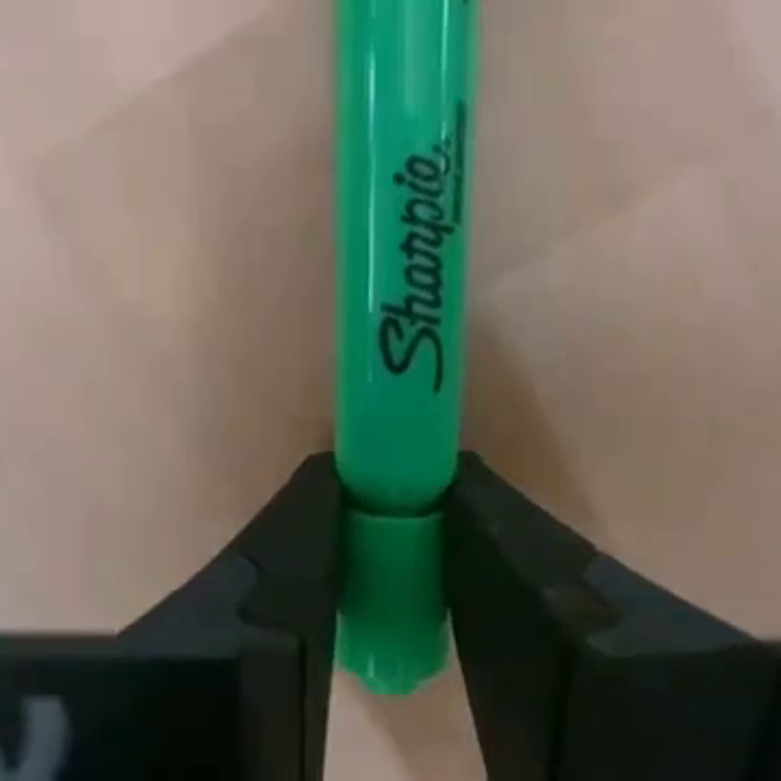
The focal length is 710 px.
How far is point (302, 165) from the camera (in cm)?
8.3
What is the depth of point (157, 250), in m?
0.086
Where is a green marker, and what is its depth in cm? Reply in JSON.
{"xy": [406, 40], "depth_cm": 7.6}
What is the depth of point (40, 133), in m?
0.082
